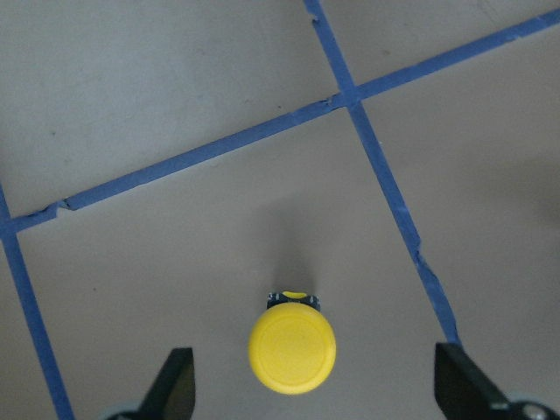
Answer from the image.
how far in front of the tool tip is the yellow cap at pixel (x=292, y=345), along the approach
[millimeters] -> 20 mm
